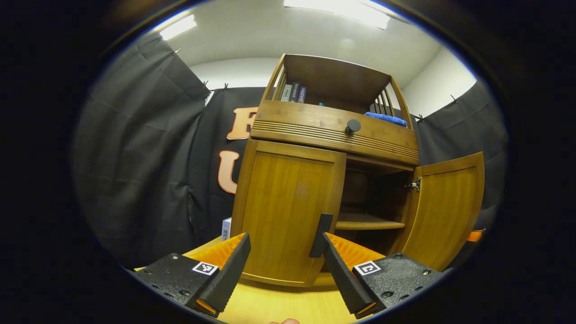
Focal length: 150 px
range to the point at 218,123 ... 0.903 m.
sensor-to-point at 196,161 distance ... 0.875 m.
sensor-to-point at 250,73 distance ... 1.194 m.
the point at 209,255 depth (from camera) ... 0.080 m.
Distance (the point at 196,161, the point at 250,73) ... 1.129 m.
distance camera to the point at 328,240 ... 0.129 m.
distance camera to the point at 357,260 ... 0.079 m.
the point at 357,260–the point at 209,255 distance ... 0.117 m.
